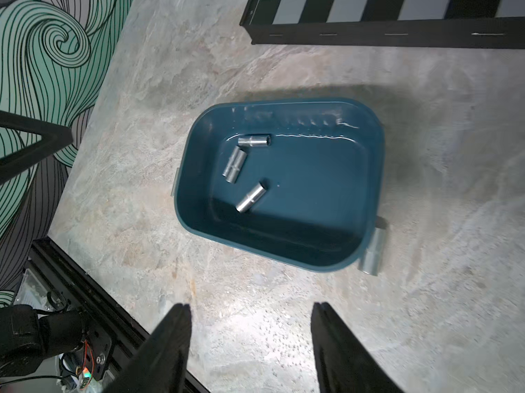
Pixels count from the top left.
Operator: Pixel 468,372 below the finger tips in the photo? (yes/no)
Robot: Yes.
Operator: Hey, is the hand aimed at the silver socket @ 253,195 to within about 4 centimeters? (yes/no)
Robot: no
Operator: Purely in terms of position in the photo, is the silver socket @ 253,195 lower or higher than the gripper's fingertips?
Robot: The silver socket @ 253,195 is higher in the photo.
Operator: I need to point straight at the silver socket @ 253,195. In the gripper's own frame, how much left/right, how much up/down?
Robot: Move 1 centimeter right and 7 centimeters down.
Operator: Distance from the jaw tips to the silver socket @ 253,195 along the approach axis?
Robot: Roughly 21 centimeters ahead of the tips.
